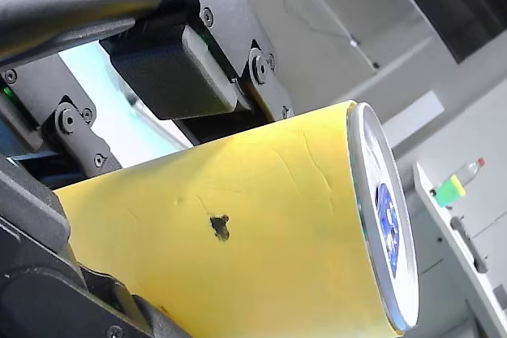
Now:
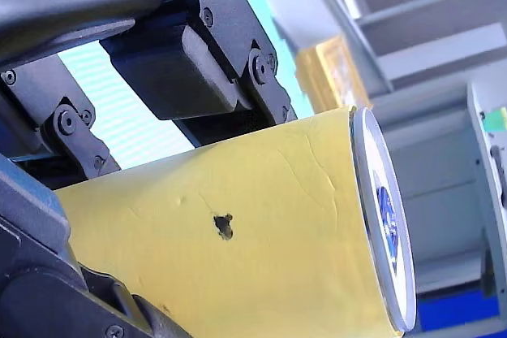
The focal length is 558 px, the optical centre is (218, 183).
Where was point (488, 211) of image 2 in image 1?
[464, 281]
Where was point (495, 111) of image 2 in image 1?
[446, 183]
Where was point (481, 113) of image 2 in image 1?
[431, 190]
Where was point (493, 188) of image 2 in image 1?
[463, 258]
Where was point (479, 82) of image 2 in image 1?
[423, 159]
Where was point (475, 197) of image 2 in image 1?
[450, 273]
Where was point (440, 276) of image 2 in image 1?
out of view
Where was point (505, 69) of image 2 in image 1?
[446, 137]
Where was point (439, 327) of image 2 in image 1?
out of view
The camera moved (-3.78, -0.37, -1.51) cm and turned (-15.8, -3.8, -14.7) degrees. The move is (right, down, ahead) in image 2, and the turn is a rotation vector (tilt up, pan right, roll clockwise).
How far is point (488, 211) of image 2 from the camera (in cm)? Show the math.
Match in image 1: (464, 281)
Lens distortion: too large to triangulate
Depth ≈ 154.5 cm
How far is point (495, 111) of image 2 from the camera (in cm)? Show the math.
Match in image 1: (446, 183)
Lens distortion: too large to triangulate
Depth ≈ 160.4 cm
